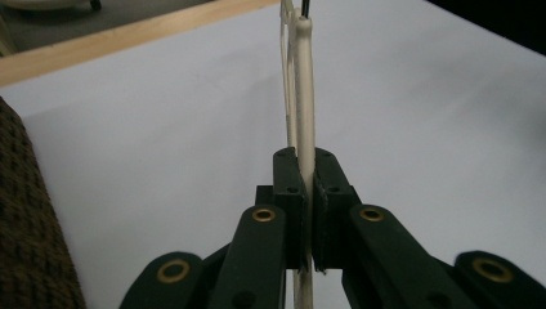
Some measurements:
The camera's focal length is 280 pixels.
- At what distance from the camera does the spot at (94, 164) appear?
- About 9.9 in.
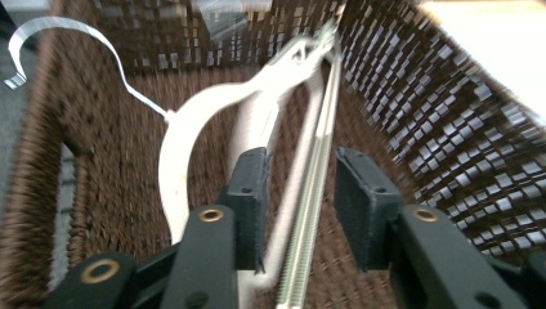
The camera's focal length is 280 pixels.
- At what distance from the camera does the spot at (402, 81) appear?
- About 10.1 in.
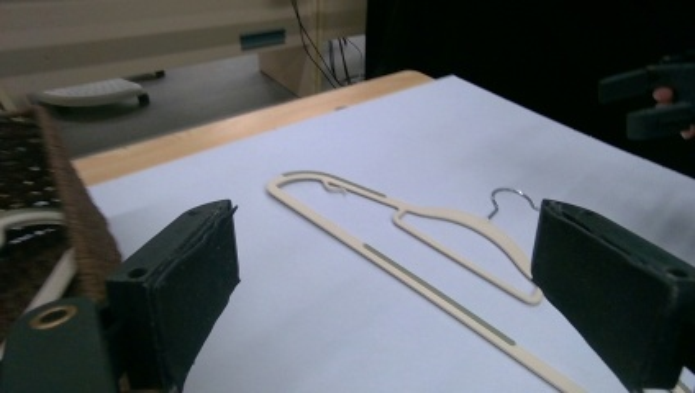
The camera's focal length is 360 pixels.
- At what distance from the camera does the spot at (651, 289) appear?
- About 2.5 in.
